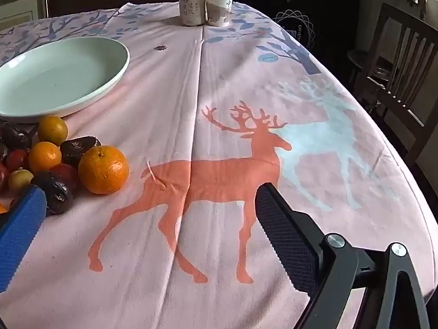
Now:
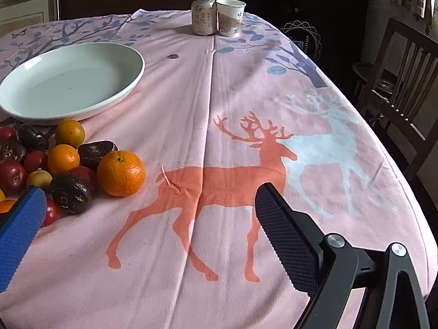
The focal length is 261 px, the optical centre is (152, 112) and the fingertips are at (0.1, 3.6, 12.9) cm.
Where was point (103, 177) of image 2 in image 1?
[85, 174]
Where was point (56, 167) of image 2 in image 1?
[37, 166]
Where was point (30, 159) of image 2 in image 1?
[12, 158]
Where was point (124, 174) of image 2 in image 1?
[105, 171]
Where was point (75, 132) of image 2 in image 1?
[57, 129]
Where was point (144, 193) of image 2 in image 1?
[128, 190]
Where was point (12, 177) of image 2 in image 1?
out of view
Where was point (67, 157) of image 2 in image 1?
[48, 155]
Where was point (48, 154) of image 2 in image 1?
[29, 153]
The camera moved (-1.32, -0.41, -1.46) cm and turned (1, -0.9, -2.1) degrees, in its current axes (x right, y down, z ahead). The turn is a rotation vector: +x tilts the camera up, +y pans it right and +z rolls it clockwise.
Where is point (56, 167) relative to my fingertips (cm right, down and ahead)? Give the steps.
Match in image 1: (37, 166)
Lens distortion: too large to triangulate
Depth ≈ 26.2 cm
Right of the camera ≈ -10.3 cm
Down from the camera ≈ 5.8 cm
Offset = (right, down, depth) - fingertips = (-10.3, 5.8, 26.2) - (0.1, 3.6, 12.9) = (-10.4, 2.2, 13.3) cm
Between the fingers? no
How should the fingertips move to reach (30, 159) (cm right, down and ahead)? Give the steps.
Match in image 1: (12, 158)
Lens distortion: too large to triangulate
Depth ≈ 27.0 cm
Right of the camera ≈ -13.8 cm
Down from the camera ≈ 5.2 cm
Offset = (right, down, depth) - fingertips = (-13.8, 5.2, 27.0) - (0.1, 3.6, 12.9) = (-13.9, 1.6, 14.1) cm
Between the fingers? no
